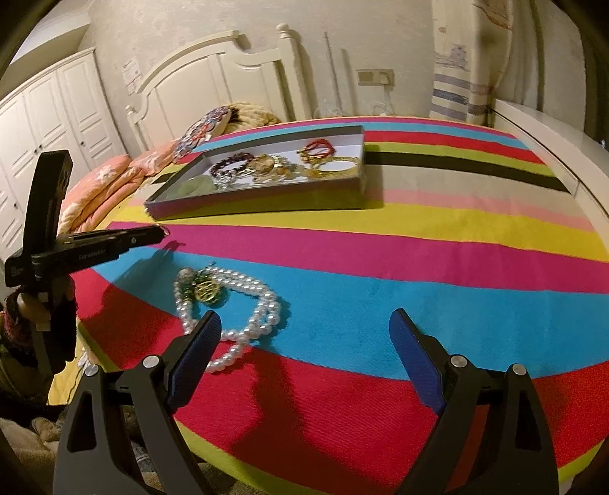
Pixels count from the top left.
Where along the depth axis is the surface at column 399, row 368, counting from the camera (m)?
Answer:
0.106 meters.
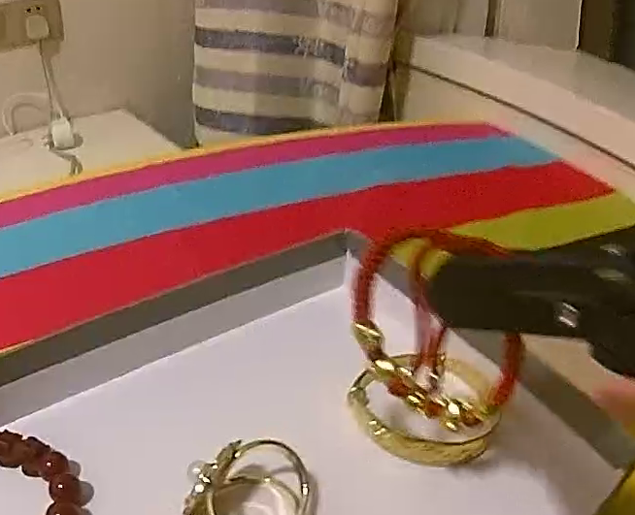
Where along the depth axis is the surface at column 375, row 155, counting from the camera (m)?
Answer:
0.483 meters.
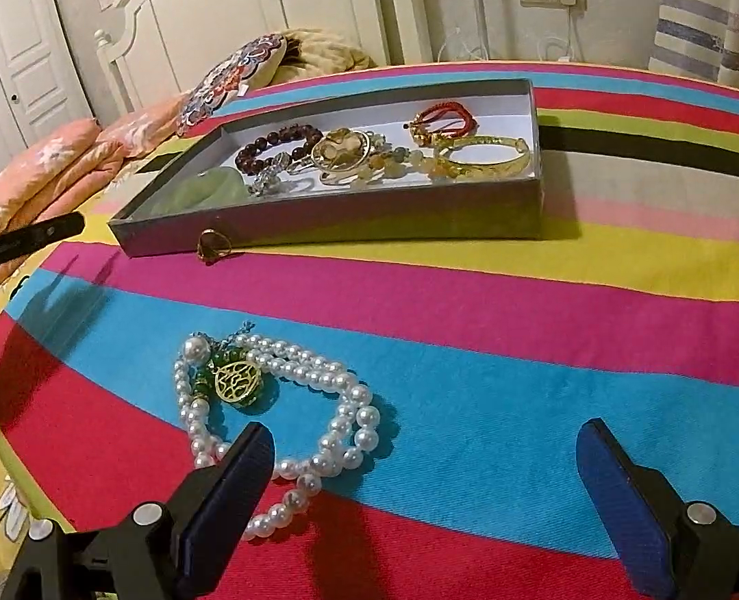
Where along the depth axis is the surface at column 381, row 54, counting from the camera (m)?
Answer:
1.101 meters.
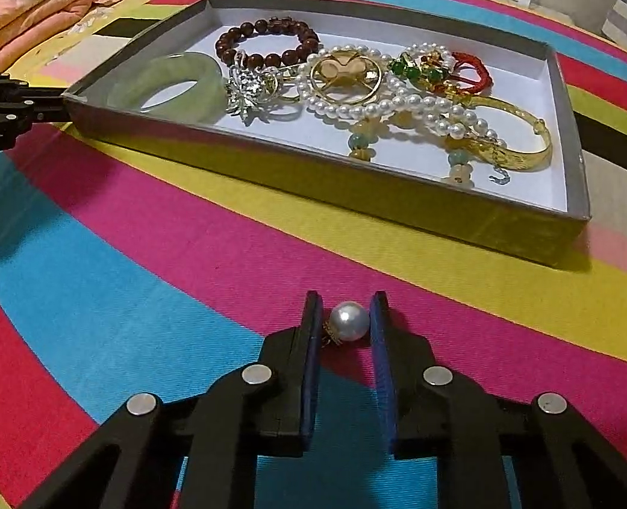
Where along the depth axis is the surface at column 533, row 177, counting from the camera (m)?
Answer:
0.160 meters.
